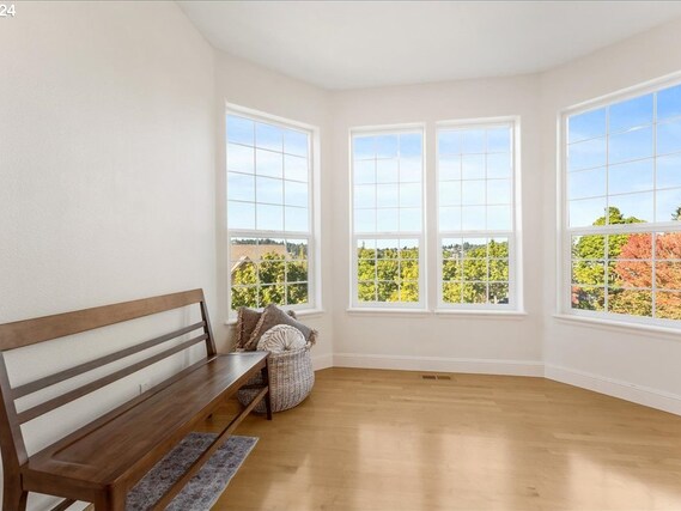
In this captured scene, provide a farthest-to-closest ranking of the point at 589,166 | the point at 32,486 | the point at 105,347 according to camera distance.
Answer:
1. the point at 589,166
2. the point at 105,347
3. the point at 32,486

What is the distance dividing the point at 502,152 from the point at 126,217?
337 centimetres

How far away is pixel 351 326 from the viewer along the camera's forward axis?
11.8ft

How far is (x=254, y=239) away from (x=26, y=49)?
6.57 ft

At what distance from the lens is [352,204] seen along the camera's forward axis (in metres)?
3.65

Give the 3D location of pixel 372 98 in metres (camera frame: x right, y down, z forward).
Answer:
(0.35, -1.67, 3.53)

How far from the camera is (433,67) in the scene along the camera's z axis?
124 inches

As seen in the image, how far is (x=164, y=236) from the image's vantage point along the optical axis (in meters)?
2.24

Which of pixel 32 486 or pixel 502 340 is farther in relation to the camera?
pixel 502 340

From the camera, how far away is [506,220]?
3409 mm

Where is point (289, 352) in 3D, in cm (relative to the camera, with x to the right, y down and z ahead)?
(-40, 76, 263)

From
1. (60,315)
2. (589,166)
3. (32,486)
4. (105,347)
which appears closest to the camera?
(32,486)

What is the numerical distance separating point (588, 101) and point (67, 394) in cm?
425

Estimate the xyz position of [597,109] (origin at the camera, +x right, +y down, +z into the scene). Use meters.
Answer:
(2.35, -1.33, 3.01)

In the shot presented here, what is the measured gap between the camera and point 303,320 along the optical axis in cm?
341

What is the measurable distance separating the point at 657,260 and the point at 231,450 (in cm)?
349

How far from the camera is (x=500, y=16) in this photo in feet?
8.18

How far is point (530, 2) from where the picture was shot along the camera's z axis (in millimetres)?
2364

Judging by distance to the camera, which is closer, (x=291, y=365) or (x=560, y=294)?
(x=291, y=365)

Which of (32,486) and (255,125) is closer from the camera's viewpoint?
(32,486)

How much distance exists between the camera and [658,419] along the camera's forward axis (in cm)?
241

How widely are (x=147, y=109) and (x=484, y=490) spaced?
2.91 metres

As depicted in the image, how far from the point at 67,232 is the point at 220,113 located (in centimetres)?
182
